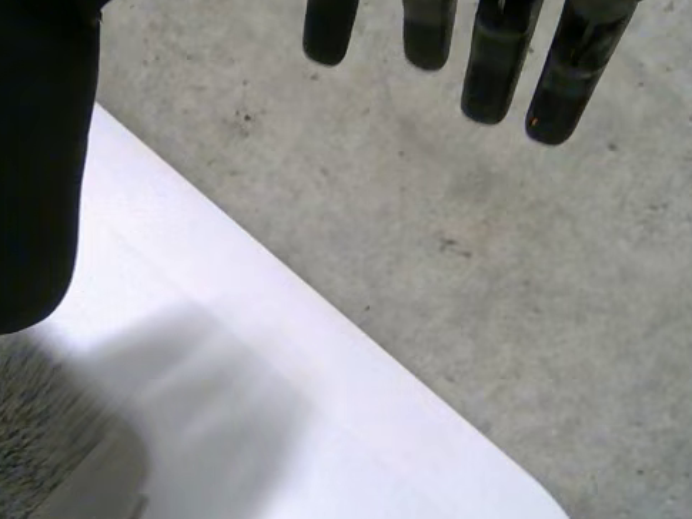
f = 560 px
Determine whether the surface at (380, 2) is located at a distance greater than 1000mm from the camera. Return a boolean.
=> False
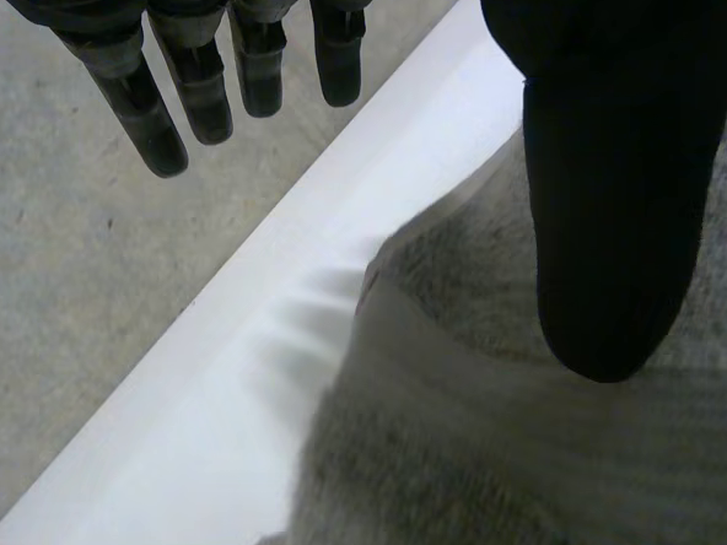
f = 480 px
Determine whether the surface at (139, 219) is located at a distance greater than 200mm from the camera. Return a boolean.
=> True
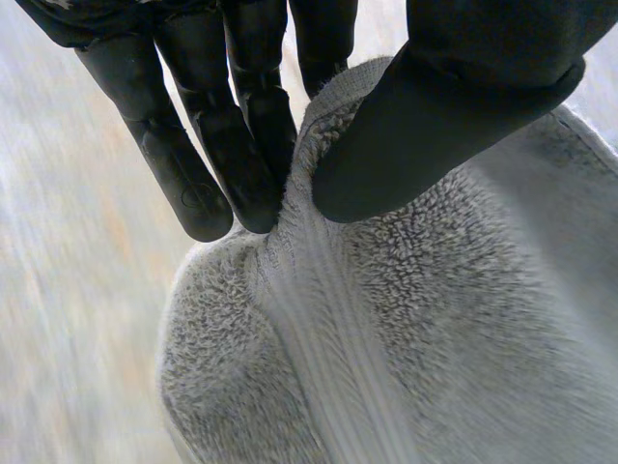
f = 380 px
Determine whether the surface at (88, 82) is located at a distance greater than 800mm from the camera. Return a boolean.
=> False
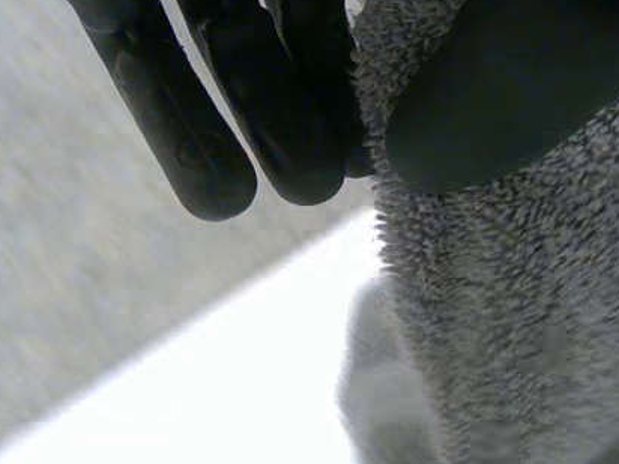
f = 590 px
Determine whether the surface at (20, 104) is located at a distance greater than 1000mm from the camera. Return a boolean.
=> False
